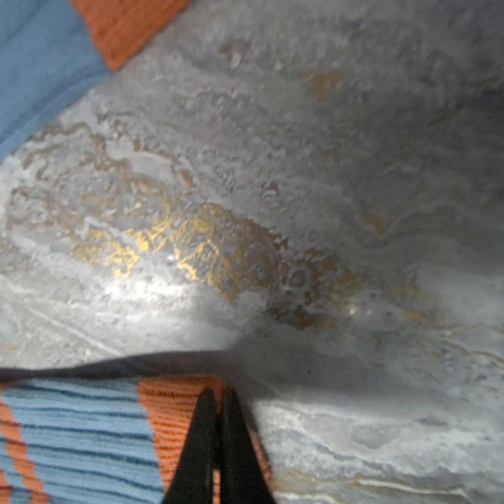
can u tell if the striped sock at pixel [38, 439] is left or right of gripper Left.
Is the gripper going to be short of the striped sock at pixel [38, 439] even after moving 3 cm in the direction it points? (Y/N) N.
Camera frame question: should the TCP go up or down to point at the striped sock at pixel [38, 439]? Down.
